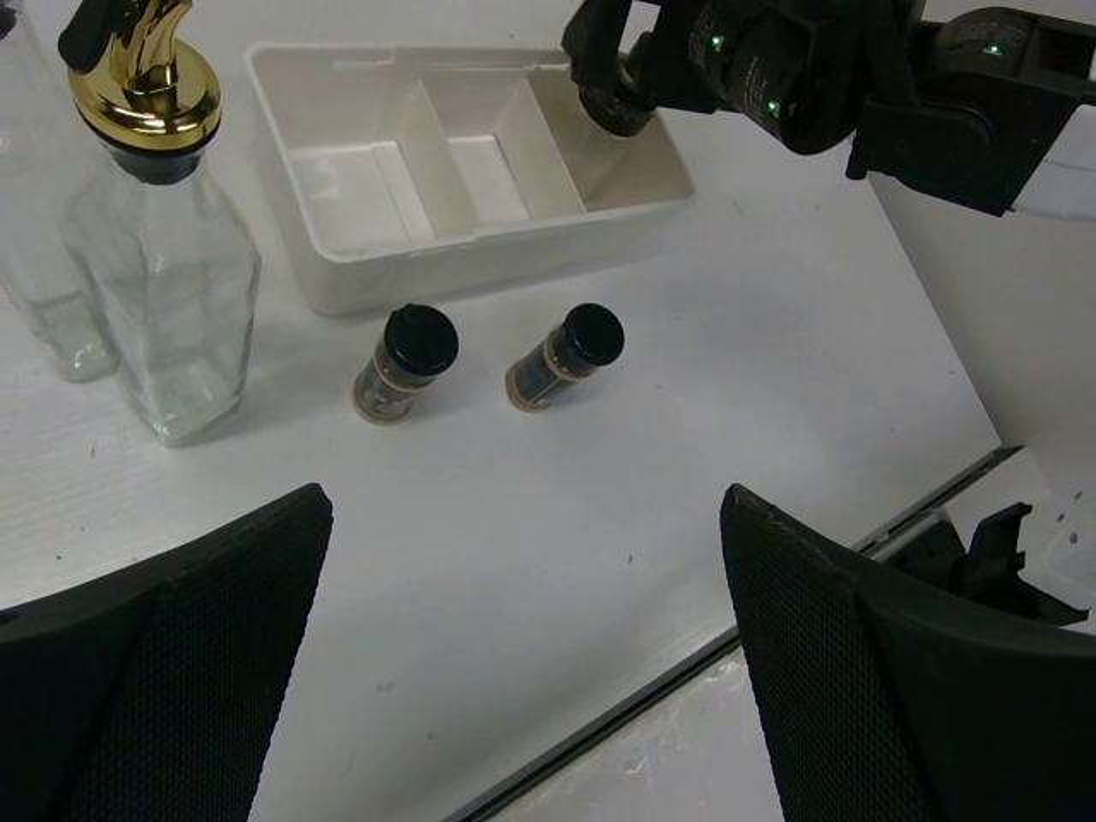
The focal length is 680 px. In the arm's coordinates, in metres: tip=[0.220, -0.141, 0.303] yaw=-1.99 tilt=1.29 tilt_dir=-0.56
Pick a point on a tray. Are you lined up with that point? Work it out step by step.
Tray: at (499, 245)
Going straight down, the gripper lands at: (322, 605)
Gap right in the picture ~ 0.070 m
Gap up in the picture ~ 0.223 m
Picture right, in the arm's axes = (cos(yaw), sin(yaw)) = (cos(-1.99), sin(-1.99)) = (-0.407, -0.913)
Picture up, in the arm's axes = (-sin(yaw), cos(yaw)) = (0.913, -0.407)
Move = gap right * picture right + gap up * picture up = 0.070 * (-0.407, -0.913) + 0.223 * (0.913, -0.407) = (0.175, -0.155) m
Goal = tip + move = (0.220, -0.141) + (0.175, -0.155) = (0.395, -0.296) m
Distance to move = sqrt(0.175**2 + (-0.155)**2) = 0.234 m
Lined up (within 0.02 m)? 0.234 >= 0.02, so no
